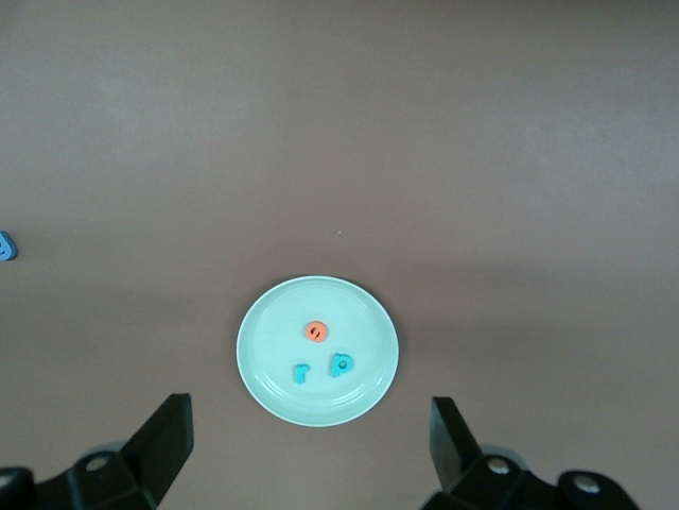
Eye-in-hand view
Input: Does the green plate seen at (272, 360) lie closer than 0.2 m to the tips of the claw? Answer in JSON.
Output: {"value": false}
